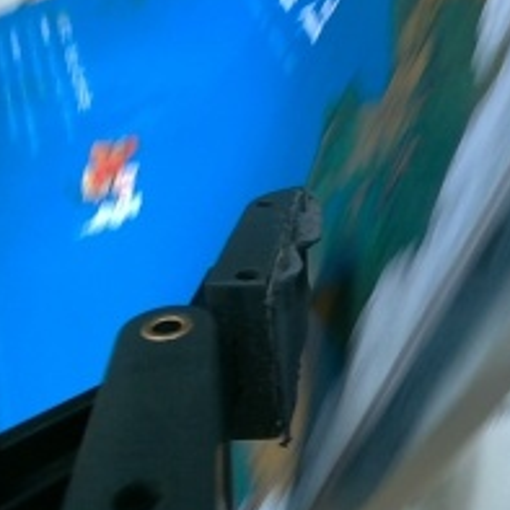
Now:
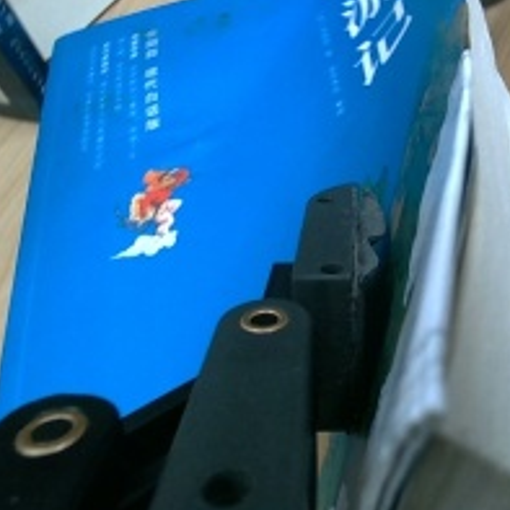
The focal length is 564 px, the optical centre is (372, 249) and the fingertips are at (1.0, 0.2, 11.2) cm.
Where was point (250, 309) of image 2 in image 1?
[153, 318]
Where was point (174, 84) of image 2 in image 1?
[97, 61]
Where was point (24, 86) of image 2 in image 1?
out of view
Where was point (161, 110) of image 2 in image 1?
[90, 87]
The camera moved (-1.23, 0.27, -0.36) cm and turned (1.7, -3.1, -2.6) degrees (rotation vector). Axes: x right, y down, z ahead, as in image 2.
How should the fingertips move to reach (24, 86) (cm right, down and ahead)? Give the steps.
In image 1: out of view, so can't triangulate
Estimated depth ≈ 23.1 cm
Right of the camera = (x - centre x) · depth / focal length = (24 - 372) · 23.1 / 564 = -14.3 cm
Down from the camera = (y - centre y) · depth / focal length = (86 - 249) · 23.1 / 564 = -6.7 cm
Offset = (right, down, depth) - fingertips = (-14.3, -6.7, 23.1) - (1.0, 0.2, 11.2) = (-15.3, -6.9, 11.9) cm
Between the fingers? no
